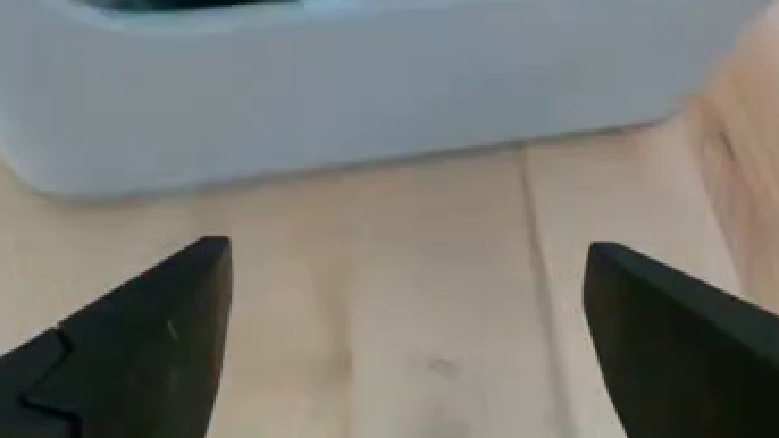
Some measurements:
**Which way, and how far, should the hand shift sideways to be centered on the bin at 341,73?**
Left: 10 mm

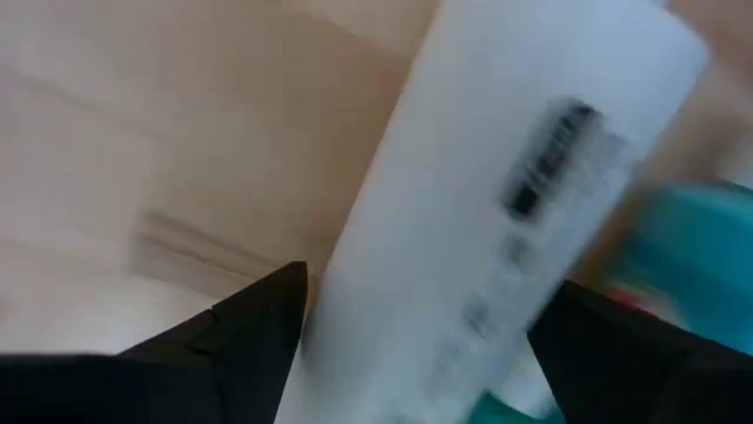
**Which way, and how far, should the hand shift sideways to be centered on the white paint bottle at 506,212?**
Right: 12 mm

